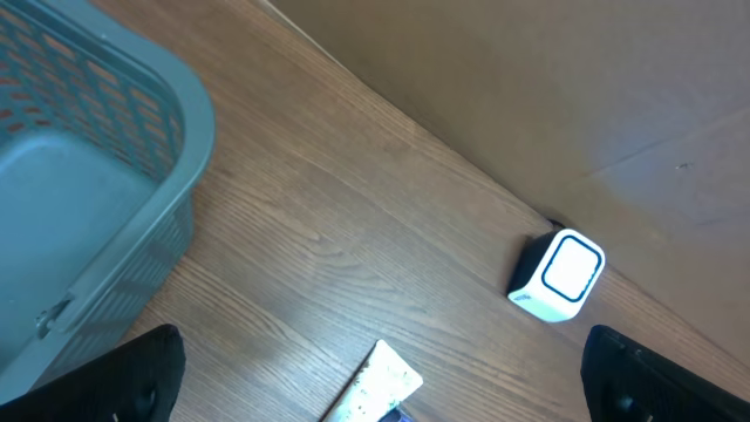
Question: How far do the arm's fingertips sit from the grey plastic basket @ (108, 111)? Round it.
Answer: 15 inches

